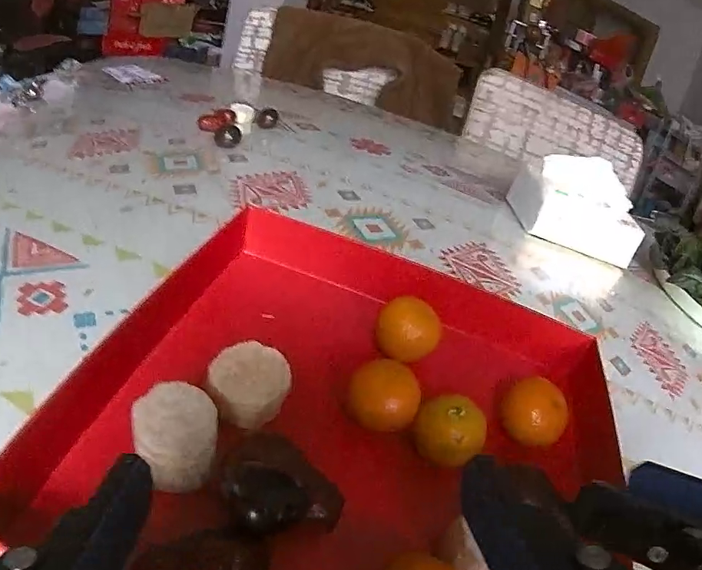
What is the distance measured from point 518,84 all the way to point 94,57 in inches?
121.77

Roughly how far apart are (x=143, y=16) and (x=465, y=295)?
9.009 feet

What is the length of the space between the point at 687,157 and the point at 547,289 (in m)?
4.031

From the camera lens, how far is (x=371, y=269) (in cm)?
28.5

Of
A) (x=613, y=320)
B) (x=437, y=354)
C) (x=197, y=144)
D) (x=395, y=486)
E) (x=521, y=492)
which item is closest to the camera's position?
(x=521, y=492)

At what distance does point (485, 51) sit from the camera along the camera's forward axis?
115.12 inches

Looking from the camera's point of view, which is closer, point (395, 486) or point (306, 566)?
point (306, 566)

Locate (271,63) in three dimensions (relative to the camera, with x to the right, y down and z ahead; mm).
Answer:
(-158, -473, 915)

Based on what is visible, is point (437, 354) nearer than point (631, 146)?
Yes

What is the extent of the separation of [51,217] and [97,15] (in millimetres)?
3482

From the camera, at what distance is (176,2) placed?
7.339ft

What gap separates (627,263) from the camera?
0.473 metres

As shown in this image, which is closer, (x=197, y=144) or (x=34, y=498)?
(x=34, y=498)

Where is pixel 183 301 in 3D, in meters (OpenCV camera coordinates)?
(-0.086, 0.008, 0.233)

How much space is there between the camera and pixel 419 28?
343.9 cm

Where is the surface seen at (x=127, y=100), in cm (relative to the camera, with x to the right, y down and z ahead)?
(-28.4, -24.9, 53.4)

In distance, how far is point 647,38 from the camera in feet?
11.711

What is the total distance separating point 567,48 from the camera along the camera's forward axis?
8.655ft

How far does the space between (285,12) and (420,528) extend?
1.004 metres

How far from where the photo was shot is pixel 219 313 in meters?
0.248

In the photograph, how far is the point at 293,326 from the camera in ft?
0.838

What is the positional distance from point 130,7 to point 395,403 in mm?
2872

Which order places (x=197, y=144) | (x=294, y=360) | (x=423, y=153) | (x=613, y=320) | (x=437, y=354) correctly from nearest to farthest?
(x=294, y=360)
(x=437, y=354)
(x=613, y=320)
(x=197, y=144)
(x=423, y=153)
